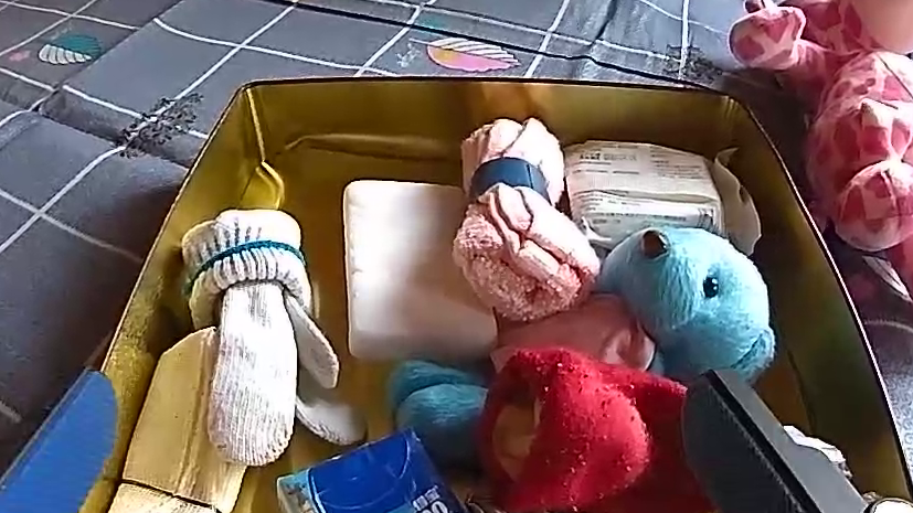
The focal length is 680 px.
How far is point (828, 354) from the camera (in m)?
0.228
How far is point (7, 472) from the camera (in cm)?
7.0
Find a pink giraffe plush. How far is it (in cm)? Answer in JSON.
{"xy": [885, 183], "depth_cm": 24.1}
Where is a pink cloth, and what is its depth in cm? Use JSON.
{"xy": [523, 254], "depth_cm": 23.8}
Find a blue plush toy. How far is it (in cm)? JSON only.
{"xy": [689, 288], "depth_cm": 22.1}
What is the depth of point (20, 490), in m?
0.070
